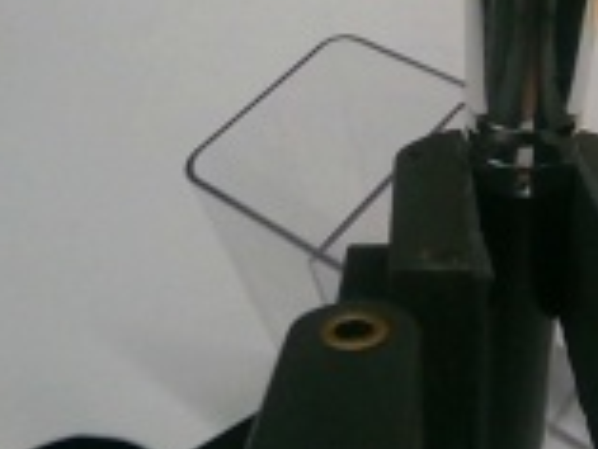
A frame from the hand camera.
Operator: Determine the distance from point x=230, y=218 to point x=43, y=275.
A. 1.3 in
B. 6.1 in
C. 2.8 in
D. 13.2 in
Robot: B
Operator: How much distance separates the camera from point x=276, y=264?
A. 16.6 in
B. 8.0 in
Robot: B
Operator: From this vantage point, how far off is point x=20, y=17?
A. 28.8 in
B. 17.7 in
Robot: B
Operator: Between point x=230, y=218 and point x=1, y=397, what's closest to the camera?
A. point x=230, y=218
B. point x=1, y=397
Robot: A
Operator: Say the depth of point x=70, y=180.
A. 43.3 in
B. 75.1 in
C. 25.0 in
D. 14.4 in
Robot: D
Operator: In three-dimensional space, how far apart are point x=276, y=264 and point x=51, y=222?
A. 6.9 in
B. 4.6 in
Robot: A
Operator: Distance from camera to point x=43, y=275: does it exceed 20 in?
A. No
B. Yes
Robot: A
